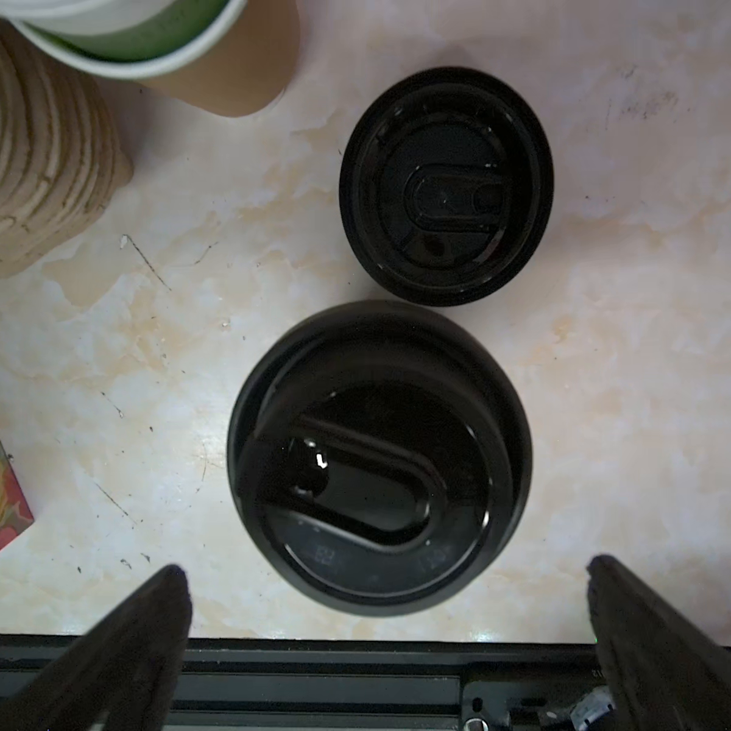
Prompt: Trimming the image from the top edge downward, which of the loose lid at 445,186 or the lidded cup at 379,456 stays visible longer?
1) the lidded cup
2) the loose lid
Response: 1)

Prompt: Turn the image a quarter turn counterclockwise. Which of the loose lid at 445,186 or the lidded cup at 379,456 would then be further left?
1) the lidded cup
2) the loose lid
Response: 2)

